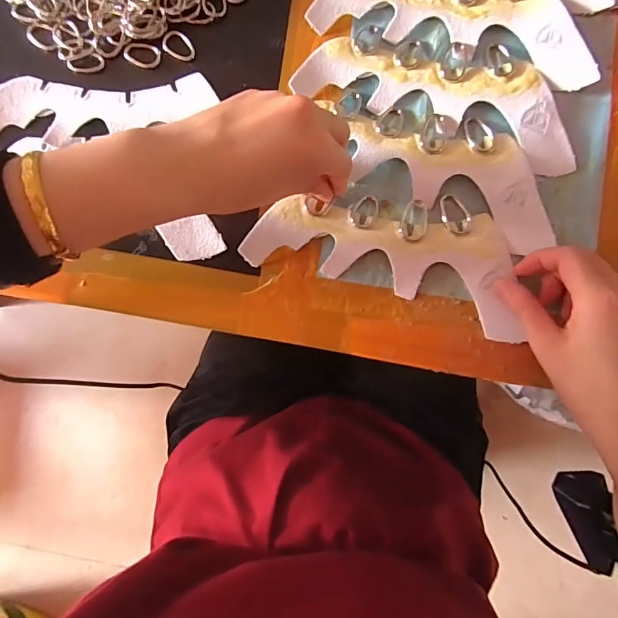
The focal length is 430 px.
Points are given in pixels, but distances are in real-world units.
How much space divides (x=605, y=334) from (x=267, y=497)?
11.33 inches

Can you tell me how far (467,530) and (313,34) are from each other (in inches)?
18.47

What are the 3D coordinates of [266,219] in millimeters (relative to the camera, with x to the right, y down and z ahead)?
(-32, -67, 312)

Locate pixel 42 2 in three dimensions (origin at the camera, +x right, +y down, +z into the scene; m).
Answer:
(-0.214, -0.246, 0.322)

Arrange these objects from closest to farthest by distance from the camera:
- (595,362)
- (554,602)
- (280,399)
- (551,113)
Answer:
(595,362) < (551,113) < (280,399) < (554,602)

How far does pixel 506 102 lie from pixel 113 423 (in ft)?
3.43

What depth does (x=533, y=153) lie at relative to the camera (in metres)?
0.32

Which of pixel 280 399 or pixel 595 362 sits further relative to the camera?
pixel 280 399

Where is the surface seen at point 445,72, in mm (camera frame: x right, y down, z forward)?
(106, -185, 321)

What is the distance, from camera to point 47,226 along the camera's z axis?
199 millimetres

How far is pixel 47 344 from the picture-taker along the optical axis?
107.6 centimetres

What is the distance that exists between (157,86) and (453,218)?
0.25 metres

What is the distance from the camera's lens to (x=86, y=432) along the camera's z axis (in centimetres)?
104.0

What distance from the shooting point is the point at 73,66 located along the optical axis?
326 mm

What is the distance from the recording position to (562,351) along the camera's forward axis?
0.27m

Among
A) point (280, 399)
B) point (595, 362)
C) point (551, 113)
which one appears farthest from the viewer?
point (280, 399)

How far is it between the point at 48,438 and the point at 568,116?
117.7 centimetres

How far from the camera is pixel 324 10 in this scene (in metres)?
0.32

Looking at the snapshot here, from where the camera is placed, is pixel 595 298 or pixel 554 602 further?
pixel 554 602

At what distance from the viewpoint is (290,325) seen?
32.0 centimetres

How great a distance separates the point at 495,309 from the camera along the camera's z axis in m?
0.32

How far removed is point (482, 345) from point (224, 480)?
0.26 metres

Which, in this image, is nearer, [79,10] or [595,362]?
[595,362]
